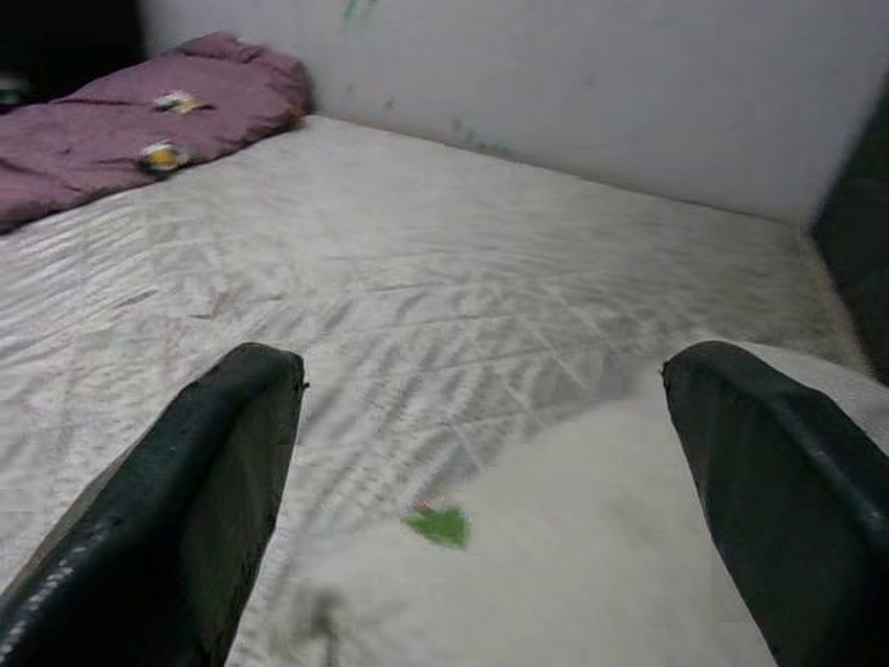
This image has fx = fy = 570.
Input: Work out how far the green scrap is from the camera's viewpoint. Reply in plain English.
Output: Around 37.0 cm.
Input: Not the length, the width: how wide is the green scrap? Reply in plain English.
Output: Just about 3.8 cm.
